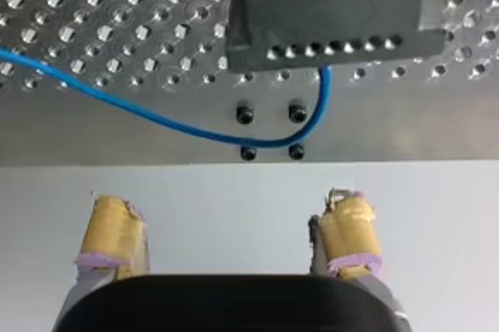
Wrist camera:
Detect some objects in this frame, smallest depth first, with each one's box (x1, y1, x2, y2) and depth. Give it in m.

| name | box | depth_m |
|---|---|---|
| black bolt | [236, 103, 255, 126] | 0.291 |
| black bolt | [289, 101, 308, 124] | 0.293 |
| black bolt | [287, 143, 305, 160] | 0.310 |
| black bolt | [239, 146, 256, 162] | 0.315 |

